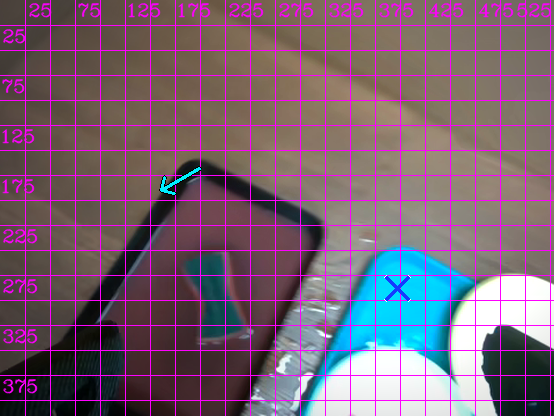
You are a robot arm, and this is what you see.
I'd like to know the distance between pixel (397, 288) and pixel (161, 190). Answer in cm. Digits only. 31.2
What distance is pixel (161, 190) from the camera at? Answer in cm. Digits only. 46.8
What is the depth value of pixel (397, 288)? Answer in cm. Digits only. 44.7
